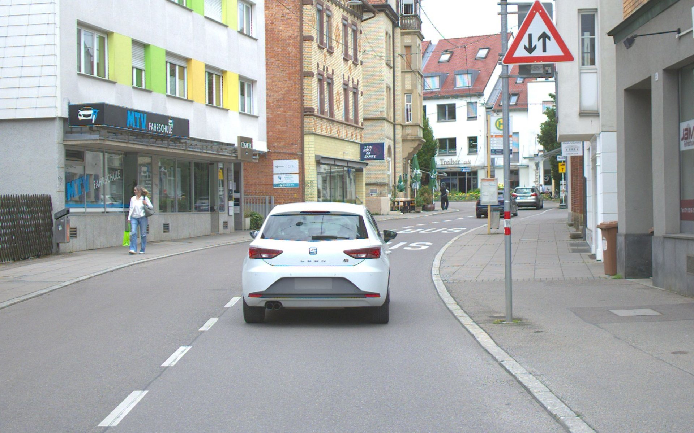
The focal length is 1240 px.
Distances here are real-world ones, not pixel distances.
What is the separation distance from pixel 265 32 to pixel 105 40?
15.1 meters

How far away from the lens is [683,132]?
17.9 m

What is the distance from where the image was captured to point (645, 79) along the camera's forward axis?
784 inches

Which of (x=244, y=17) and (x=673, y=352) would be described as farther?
(x=244, y=17)

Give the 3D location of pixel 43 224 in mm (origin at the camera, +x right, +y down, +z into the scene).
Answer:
(-7251, 288, 29797)

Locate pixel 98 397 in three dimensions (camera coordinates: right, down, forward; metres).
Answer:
(-1.87, 1.41, 9.44)

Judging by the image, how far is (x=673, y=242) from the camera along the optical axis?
18035 mm

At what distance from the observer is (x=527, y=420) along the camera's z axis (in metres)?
8.62

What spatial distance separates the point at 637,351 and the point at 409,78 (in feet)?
214

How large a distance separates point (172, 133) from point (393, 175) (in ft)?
122

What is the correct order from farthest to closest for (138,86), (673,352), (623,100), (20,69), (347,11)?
(347,11)
(138,86)
(20,69)
(623,100)
(673,352)

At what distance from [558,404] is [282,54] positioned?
48600 millimetres

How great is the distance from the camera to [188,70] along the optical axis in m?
40.4

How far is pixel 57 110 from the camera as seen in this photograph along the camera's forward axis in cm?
3146

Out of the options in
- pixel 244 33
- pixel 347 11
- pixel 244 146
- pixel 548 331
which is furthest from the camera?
pixel 347 11

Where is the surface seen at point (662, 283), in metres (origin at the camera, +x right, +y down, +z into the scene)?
(5.01, 1.13, 19.54)

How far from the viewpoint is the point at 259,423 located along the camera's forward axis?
8.45 m

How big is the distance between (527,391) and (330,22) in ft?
162

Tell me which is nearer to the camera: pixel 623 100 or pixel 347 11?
pixel 623 100

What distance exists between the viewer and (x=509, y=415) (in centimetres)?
880

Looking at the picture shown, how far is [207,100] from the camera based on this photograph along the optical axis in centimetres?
4148

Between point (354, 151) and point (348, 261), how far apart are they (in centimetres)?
4791

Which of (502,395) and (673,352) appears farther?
(673,352)
